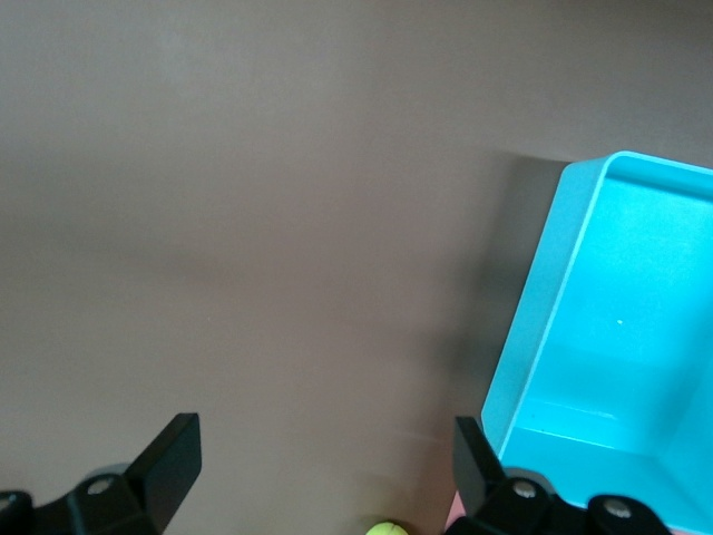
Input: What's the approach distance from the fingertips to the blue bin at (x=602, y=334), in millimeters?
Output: 301 mm along the approach axis.
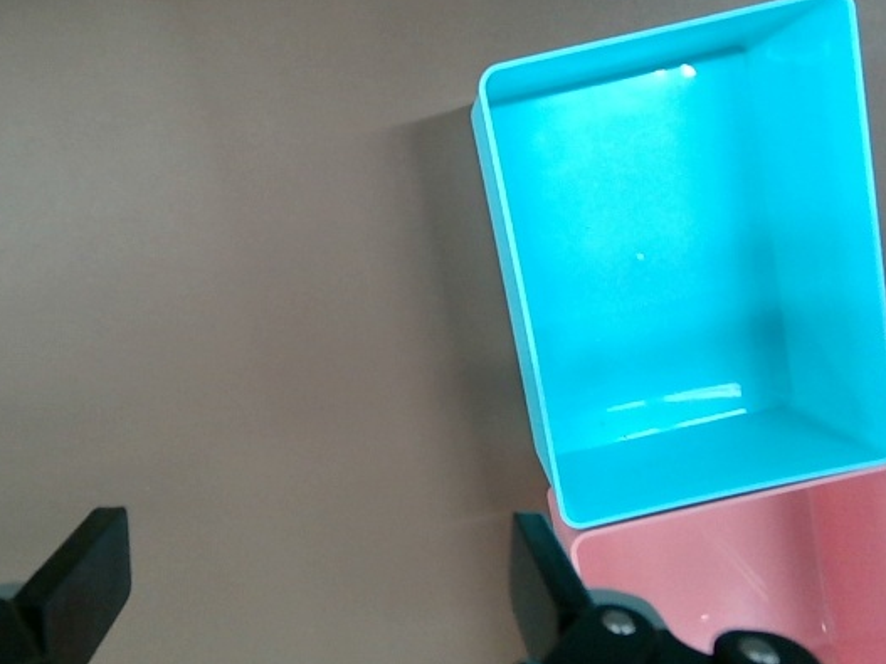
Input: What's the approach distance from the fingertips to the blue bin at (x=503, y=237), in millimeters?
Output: 310 mm along the approach axis.
